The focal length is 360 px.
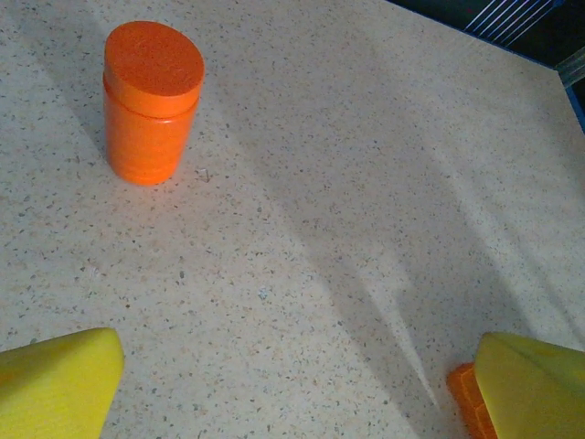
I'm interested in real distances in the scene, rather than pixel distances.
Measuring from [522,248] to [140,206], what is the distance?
0.446 m

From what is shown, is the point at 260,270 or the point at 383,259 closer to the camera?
the point at 260,270

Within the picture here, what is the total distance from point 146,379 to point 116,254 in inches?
3.38

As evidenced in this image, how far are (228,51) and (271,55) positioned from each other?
0.047 meters

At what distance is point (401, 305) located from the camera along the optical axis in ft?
1.100

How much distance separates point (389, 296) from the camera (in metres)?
0.334

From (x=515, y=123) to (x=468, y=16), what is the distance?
0.650ft

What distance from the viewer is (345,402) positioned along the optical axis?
279 mm

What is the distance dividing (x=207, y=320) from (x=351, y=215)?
0.554 ft

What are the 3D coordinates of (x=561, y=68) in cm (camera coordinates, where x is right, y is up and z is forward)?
(54.2, 30.3, 70.9)

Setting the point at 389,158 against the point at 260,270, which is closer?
the point at 260,270

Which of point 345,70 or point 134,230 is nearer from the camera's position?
point 134,230

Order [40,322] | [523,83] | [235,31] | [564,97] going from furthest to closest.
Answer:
1. [564,97]
2. [523,83]
3. [235,31]
4. [40,322]

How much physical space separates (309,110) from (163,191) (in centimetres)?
18.0

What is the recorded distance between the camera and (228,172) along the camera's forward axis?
0.308 m

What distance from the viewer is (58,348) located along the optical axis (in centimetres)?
7.7

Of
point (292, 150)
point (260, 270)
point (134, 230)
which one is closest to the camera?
point (134, 230)

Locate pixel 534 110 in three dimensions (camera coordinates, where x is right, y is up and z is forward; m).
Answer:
(0.410, 0.184, 0.596)

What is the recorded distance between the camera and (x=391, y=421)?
0.950ft

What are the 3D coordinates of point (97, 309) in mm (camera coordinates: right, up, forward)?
(-128, -59, 231)

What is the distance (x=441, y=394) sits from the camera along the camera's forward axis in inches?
12.57

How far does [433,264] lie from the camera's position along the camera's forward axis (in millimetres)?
372

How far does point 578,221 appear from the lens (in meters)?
0.528
